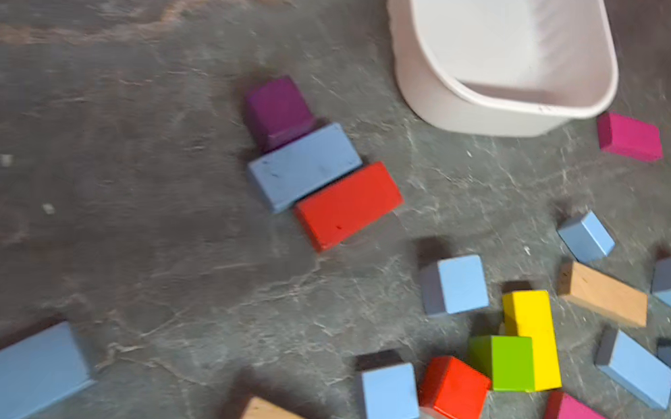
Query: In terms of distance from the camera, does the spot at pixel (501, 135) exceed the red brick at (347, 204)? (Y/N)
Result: Y.
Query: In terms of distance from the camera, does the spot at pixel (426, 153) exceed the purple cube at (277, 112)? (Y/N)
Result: Y.
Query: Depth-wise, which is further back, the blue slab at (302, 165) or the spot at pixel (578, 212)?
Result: The spot at pixel (578, 212) lies farther out.
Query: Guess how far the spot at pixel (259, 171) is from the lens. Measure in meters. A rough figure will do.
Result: The spot at pixel (259, 171) sits about 0.27 m away.
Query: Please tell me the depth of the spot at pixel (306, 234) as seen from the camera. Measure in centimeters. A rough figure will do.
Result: Close to 28 cm.
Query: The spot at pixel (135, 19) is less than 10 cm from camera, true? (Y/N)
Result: N.
